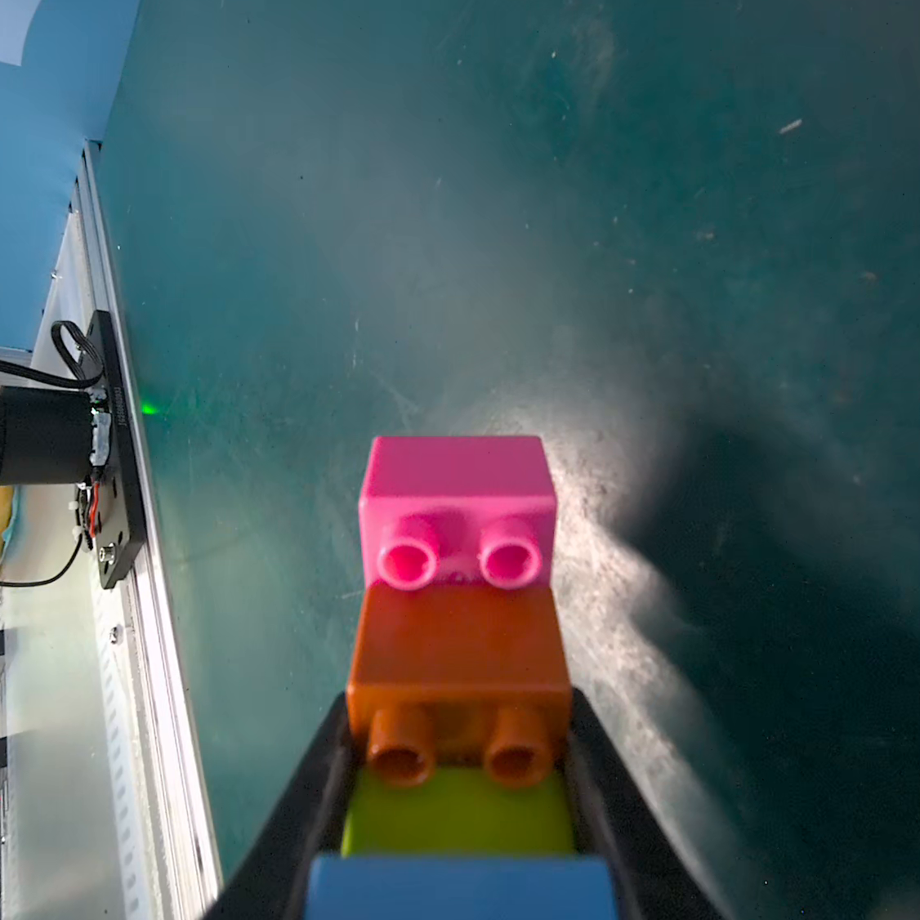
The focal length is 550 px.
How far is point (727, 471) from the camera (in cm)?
10.8
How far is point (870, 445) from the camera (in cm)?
9.2
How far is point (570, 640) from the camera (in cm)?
12.9
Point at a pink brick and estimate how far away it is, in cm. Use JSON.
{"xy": [456, 497], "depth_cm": 8.5}
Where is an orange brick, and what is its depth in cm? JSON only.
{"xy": [461, 688], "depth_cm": 7.5}
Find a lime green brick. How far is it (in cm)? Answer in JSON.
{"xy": [428, 828], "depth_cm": 7.3}
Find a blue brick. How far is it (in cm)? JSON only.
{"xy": [368, 895], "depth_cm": 5.5}
